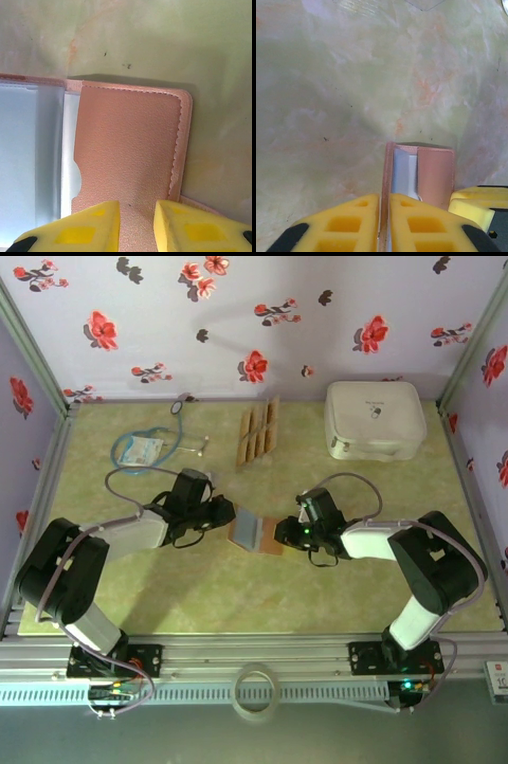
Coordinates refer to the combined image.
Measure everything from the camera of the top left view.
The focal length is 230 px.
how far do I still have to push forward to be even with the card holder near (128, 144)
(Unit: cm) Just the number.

1.8

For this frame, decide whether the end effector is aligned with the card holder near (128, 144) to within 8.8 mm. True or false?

false

